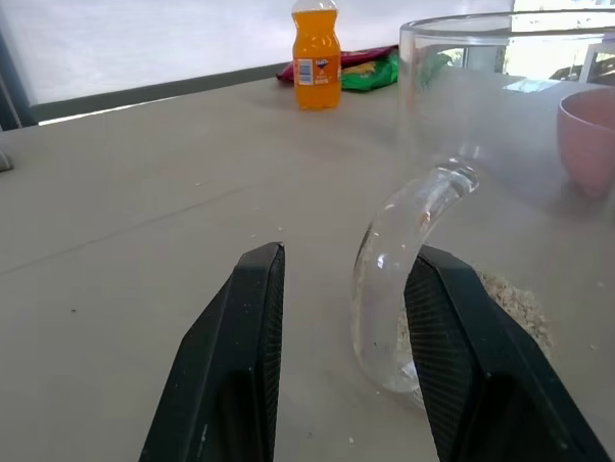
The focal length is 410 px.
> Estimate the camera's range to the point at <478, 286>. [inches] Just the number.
2.9
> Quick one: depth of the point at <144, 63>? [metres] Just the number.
0.730
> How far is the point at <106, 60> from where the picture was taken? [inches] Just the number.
27.3
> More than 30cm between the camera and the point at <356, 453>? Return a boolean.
False
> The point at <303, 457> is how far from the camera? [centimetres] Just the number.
12.7
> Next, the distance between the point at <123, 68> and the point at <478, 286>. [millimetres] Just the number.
794
